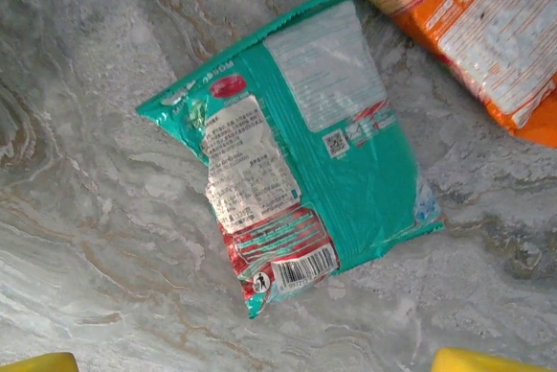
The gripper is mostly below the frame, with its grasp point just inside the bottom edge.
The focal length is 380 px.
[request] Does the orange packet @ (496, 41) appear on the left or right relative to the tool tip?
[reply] right
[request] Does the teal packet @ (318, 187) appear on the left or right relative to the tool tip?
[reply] right
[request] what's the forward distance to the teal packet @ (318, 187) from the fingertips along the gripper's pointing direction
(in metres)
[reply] about 0.117 m
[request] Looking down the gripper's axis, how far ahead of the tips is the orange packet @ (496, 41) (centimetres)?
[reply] about 15.9 cm
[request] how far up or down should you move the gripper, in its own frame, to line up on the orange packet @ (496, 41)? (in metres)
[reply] 0.077 m up
